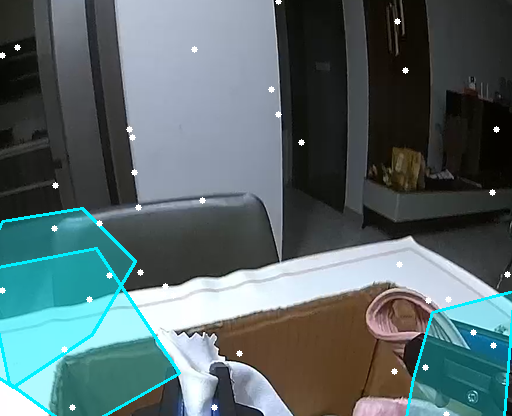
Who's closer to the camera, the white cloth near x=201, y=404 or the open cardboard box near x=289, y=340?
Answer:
the white cloth
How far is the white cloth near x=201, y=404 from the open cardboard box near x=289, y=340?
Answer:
roughly 14cm
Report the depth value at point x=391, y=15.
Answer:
roughly 223cm
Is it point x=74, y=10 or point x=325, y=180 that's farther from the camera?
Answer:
point x=325, y=180
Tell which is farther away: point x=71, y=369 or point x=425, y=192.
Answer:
point x=425, y=192
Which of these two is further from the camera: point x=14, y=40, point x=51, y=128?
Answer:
point x=14, y=40
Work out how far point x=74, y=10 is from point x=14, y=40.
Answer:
roughly 206cm
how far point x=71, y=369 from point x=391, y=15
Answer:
roughly 280cm
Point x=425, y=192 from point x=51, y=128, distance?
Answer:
roughly 227cm
